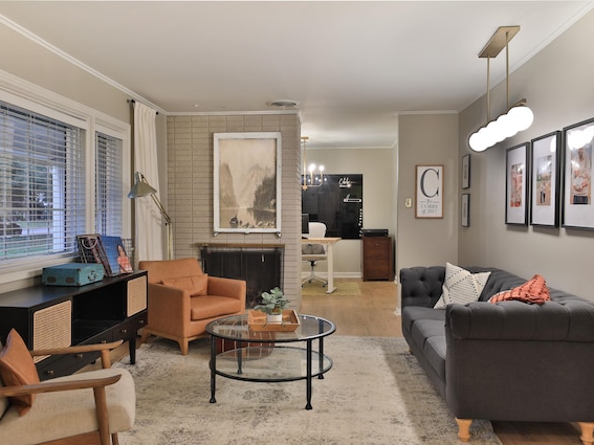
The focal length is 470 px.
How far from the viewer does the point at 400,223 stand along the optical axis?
5999 mm

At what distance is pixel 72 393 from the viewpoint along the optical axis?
2.21 m

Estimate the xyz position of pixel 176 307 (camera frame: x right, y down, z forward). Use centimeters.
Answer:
(-110, 77, 429)

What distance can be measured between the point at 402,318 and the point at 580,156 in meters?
2.03

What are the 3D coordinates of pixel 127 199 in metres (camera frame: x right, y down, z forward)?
(-1.79, -0.24, 4.96)

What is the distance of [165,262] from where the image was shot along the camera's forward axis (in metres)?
4.85

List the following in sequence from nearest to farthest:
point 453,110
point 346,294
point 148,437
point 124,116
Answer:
point 148,437
point 124,116
point 453,110
point 346,294

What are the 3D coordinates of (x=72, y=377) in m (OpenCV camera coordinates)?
(-1.12, 0.77, 2.34)

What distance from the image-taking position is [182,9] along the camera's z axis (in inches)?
115

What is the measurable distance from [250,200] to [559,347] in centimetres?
404

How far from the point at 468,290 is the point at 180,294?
250cm

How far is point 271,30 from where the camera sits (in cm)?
325

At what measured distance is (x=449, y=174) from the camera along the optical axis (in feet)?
19.4

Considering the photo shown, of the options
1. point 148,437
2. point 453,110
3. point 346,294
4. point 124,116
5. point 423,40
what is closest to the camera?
point 148,437

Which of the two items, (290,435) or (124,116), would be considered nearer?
(290,435)

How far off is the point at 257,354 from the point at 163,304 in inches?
48.1

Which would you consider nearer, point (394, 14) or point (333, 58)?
point (394, 14)

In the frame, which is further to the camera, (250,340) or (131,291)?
(131,291)

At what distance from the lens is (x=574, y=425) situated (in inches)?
114

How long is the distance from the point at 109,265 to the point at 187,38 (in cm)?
190

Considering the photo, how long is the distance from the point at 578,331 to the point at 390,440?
120cm

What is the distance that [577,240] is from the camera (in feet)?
10.1

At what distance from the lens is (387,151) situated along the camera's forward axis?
928 centimetres
